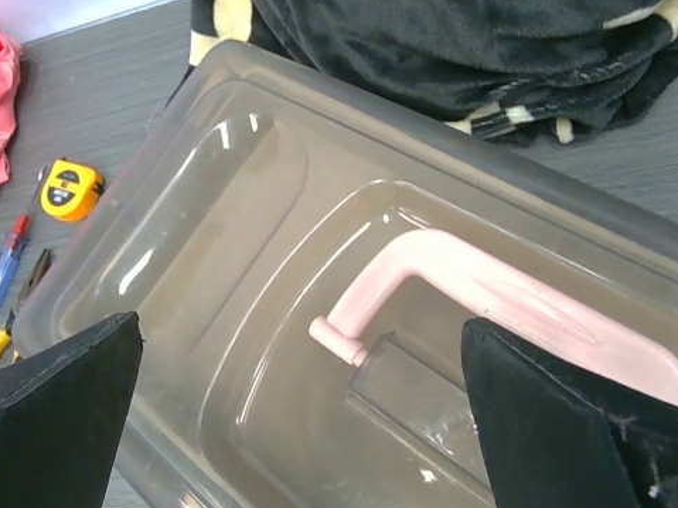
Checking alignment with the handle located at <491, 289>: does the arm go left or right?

Right

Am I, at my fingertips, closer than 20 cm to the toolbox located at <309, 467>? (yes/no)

Yes

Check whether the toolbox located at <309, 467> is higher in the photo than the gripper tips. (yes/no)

No

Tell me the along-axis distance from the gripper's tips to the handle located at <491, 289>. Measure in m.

Roughly 0.030 m

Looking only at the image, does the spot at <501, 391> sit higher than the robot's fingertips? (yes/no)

No

